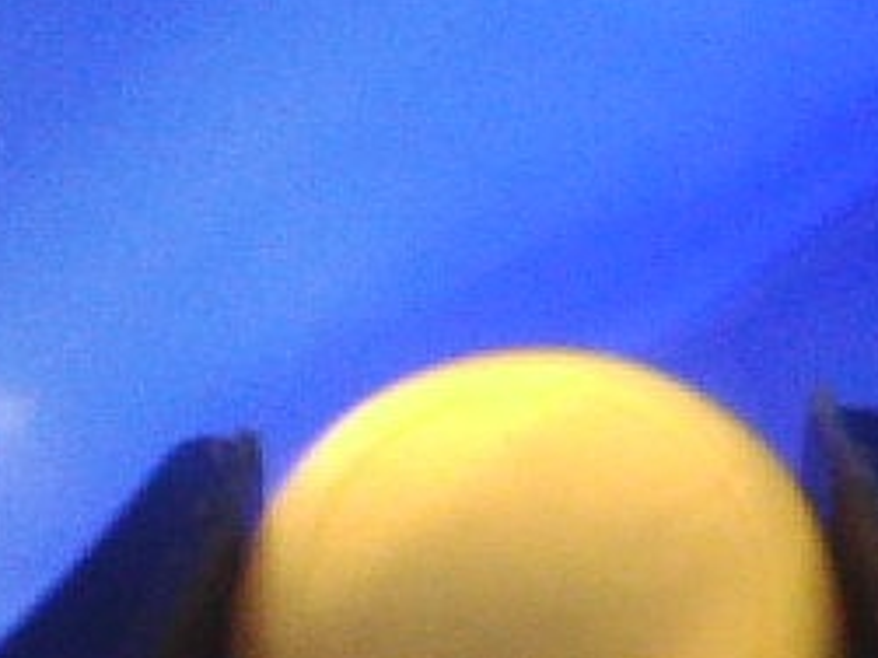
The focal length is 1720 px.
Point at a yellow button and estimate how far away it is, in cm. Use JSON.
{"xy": [536, 645], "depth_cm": 10.1}
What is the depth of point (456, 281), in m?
0.166
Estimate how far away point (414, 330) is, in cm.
17.2
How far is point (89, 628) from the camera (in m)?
0.088
